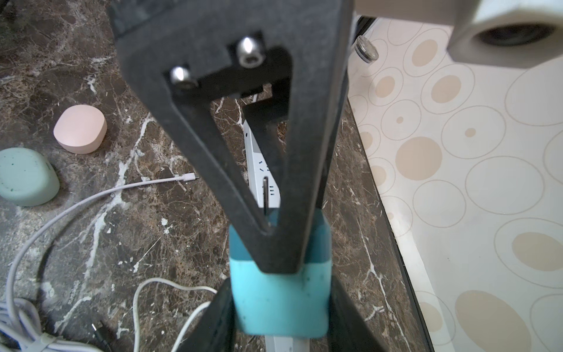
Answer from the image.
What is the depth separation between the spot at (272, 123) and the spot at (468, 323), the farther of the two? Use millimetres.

280 mm

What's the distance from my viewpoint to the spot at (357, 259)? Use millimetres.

407 mm

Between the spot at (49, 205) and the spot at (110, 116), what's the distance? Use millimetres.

130 mm

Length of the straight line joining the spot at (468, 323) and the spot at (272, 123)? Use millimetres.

580 mm

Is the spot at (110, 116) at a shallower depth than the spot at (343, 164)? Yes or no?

Yes

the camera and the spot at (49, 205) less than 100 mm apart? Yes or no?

No

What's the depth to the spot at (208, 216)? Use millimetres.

298 mm

